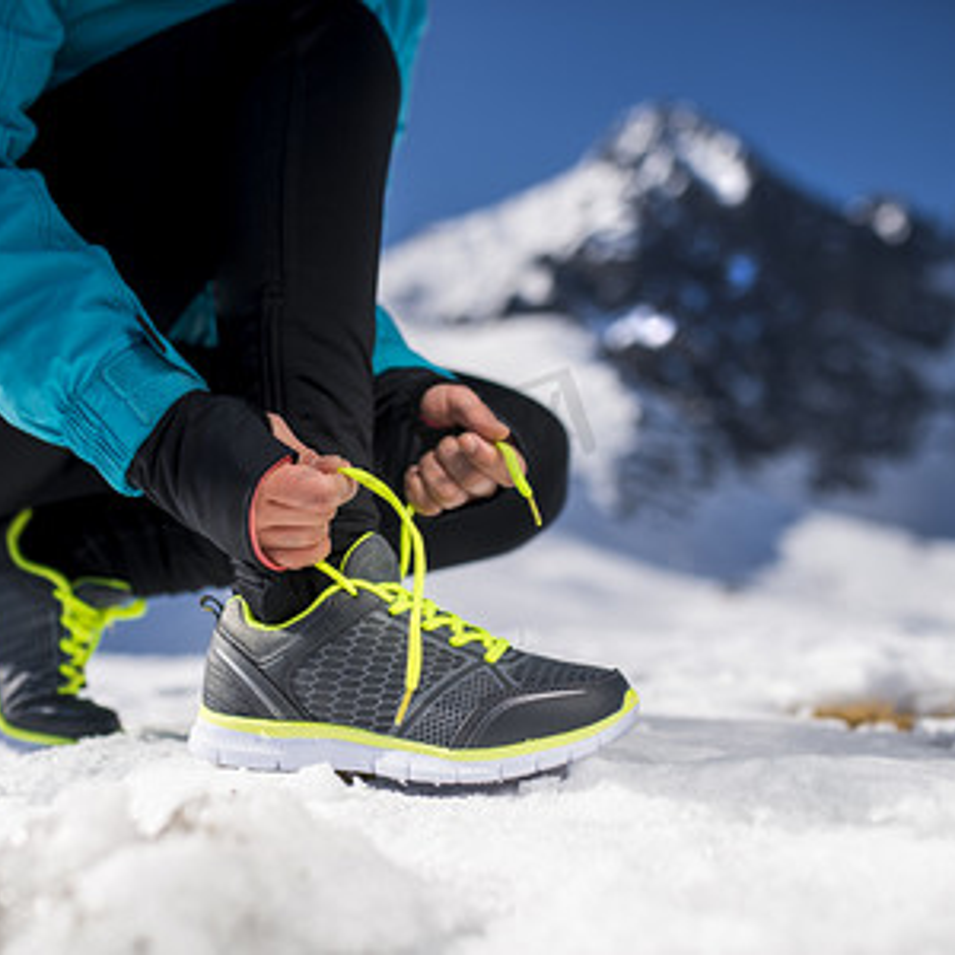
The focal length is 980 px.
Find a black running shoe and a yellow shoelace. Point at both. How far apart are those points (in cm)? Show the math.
Black running shoe: at (396, 686), depth ≈ 61.1 cm
Yellow shoelace: at (418, 565), depth ≈ 62.1 cm
Offset across the image ≈ 7.6 cm
Depth offset = 62.1 - 61.1 = 1.0 cm
Distance = sqrt(offset across the image^2 + depth offset^2) = sqrt(7.6^2 + 1.0^2) = 7.7 cm
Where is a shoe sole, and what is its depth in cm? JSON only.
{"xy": [393, 749], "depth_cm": 60.0}
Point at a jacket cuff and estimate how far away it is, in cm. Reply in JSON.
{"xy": [211, 469], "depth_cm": 52.7}
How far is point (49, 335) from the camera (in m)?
0.557
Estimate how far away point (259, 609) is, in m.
0.633
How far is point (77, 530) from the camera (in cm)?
89.2
